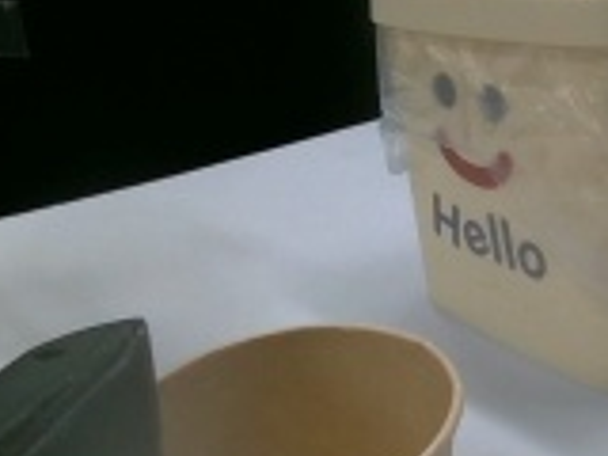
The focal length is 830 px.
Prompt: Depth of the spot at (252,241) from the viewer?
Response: Close to 48.5 cm.

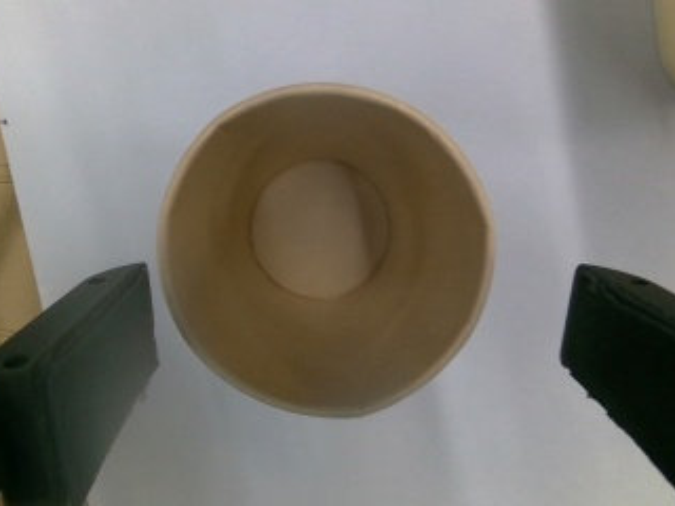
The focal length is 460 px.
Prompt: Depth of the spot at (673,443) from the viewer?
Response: Close to 7.2 cm.

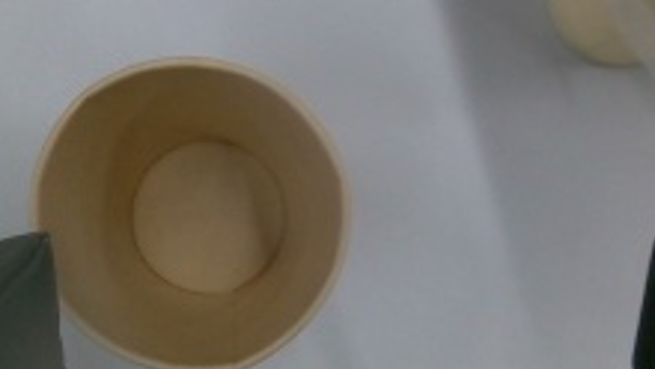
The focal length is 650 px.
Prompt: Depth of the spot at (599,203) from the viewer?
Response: Close to 24.3 cm.

